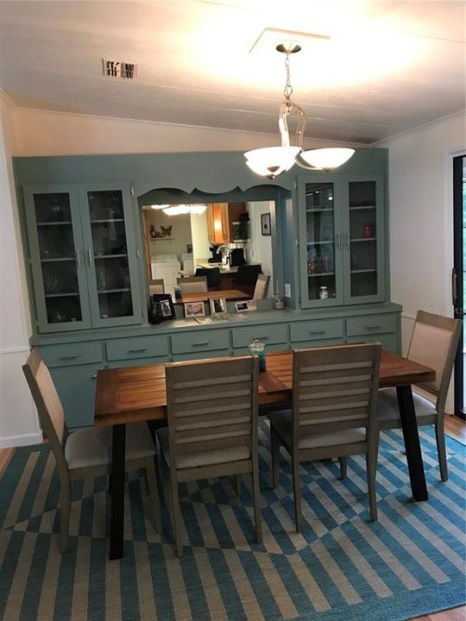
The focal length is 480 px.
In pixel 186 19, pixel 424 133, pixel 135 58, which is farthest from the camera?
pixel 424 133

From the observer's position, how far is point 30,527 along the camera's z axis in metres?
2.62

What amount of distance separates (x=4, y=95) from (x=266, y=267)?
2547mm

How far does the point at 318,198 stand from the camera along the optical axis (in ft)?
13.9

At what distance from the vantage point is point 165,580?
2158 millimetres

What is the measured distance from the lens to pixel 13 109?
3.86 metres

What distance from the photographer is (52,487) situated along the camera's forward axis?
3.03 meters

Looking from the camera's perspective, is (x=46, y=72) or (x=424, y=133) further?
(x=424, y=133)

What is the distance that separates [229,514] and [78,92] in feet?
9.71

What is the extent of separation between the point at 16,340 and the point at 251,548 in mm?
2301

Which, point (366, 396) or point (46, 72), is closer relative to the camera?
point (366, 396)

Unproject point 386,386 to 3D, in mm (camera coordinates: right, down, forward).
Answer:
(809, 403, 2527)

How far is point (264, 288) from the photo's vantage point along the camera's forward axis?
460 centimetres

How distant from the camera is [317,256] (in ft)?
14.3

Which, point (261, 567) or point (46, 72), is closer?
point (261, 567)

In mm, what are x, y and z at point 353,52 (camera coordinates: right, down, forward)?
(603, -1295, 2398)

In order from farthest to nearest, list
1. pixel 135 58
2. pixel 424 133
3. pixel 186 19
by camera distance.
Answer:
1. pixel 424 133
2. pixel 135 58
3. pixel 186 19

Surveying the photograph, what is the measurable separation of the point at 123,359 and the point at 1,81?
2.15m

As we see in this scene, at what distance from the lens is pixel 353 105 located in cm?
329

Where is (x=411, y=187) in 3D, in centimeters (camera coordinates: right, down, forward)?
(149, -103, 400)

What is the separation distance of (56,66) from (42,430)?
2.58 m

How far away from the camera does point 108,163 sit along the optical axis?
381 centimetres

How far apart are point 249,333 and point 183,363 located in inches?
77.9
